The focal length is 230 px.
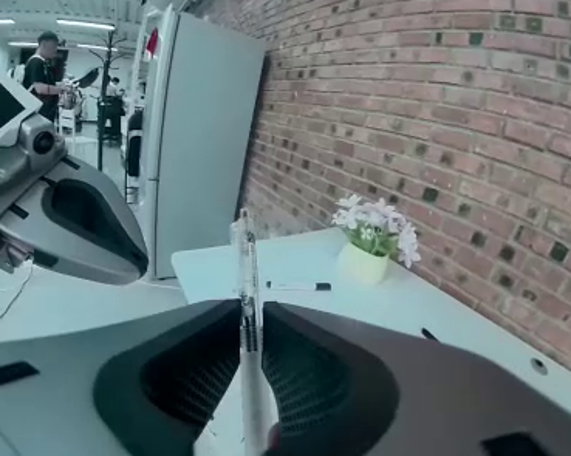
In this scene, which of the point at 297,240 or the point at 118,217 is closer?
the point at 118,217

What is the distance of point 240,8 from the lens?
1353 millimetres

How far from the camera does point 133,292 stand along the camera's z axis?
1241mm

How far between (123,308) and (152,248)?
15.19 inches

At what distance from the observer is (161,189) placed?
1124mm

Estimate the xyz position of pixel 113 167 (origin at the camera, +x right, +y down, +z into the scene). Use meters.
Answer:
(-2.493, -0.814, 2.789)

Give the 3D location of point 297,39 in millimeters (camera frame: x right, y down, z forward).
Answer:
(91, -955, 970)

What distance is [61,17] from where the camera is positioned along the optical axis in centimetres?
221.7

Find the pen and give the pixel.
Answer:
(246, 275)

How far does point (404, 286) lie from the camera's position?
2.072ft

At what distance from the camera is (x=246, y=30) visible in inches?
52.14

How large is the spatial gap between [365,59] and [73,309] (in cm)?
183.1

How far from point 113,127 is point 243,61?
4125 mm

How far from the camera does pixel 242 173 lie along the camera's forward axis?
4.584 ft

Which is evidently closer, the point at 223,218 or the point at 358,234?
the point at 358,234

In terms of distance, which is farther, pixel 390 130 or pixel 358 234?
pixel 390 130

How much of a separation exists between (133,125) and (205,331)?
2.428 metres

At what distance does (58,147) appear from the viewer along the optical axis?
12.7cm
